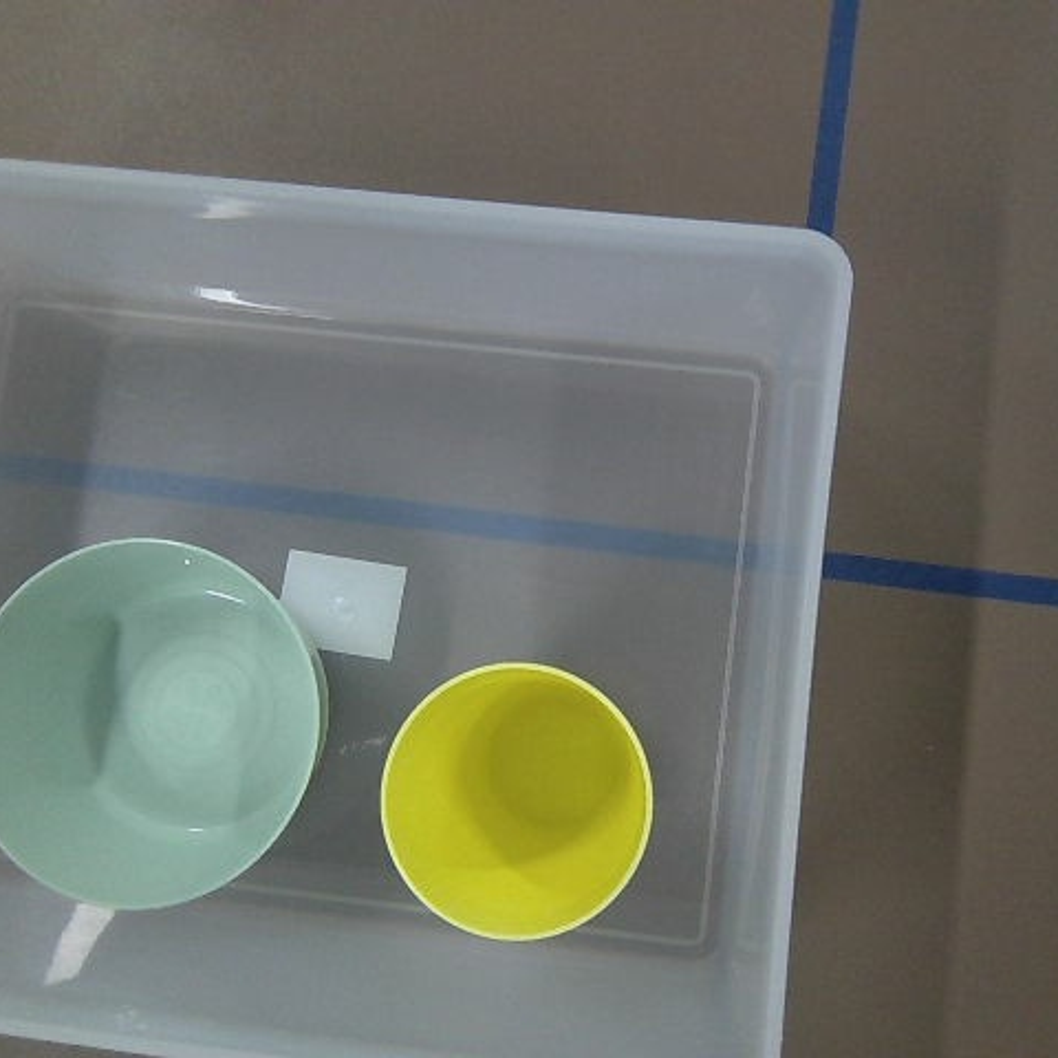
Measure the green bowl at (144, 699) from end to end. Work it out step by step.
Real span ≈ 12.0 cm
Edges: (13, 598), (264, 849)
Span in pixels = √((264 - 13)² + (849 - 598)²) = 355 px
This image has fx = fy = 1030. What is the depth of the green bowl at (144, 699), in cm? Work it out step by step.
Distance from the camera = focal length × real span / span in pixels = 1030 × 12.0 / 355 = 34.8 cm
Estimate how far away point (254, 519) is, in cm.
38.1
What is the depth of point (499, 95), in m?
0.392
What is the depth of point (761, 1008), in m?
0.272
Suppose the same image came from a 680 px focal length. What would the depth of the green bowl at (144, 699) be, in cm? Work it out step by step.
Distance from the camera = focal length × real span / span in pixels = 680 × 12.0 / 355 = 23.0 cm
